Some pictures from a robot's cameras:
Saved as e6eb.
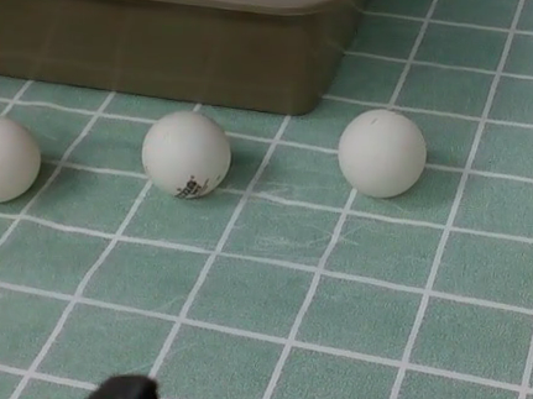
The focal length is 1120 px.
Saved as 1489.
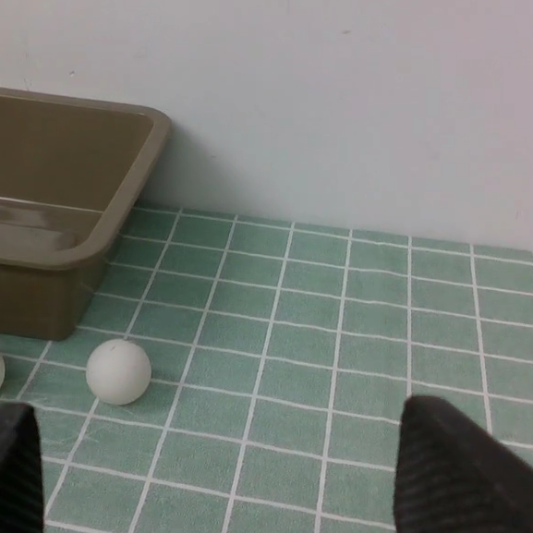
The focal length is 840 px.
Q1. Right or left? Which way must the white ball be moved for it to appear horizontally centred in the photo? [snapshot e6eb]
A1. Left

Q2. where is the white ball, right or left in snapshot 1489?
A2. Left

